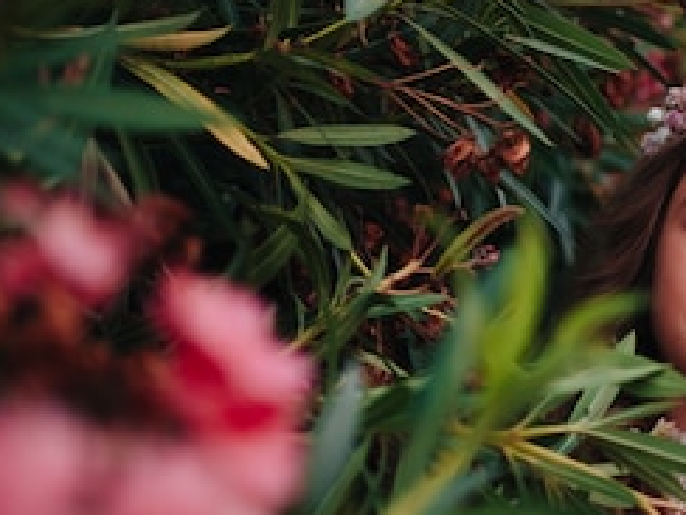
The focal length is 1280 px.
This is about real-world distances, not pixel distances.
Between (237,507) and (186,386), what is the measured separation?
102mm

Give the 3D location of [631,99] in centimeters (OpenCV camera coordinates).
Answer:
(55, -30, 239)

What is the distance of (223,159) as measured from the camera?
1.37 meters

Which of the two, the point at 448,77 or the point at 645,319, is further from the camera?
the point at 645,319

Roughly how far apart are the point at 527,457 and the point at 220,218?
37 cm

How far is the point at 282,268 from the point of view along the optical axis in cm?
122

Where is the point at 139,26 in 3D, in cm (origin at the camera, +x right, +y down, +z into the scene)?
(-16, -18, 102)

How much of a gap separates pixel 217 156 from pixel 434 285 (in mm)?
271

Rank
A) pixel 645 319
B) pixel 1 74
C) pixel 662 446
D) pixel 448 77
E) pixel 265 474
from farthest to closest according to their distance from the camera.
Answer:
1. pixel 645 319
2. pixel 448 77
3. pixel 662 446
4. pixel 1 74
5. pixel 265 474

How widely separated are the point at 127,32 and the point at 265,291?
1.39 ft

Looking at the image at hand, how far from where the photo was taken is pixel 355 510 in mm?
1024

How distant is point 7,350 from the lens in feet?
1.83

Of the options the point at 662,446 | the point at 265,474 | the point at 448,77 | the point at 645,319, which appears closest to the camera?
the point at 265,474

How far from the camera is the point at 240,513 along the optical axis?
0.45m

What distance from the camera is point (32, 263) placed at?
0.57 m

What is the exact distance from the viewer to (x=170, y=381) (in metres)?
0.61

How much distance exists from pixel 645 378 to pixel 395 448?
289 mm

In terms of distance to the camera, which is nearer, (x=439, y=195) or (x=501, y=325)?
(x=501, y=325)

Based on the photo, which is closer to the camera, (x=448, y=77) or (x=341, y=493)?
(x=341, y=493)

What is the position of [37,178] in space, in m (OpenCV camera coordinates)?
(-0.19, -0.05, 0.82)

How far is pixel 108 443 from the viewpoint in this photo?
1.54ft

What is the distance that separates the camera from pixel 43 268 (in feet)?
1.85

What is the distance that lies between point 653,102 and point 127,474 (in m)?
2.15
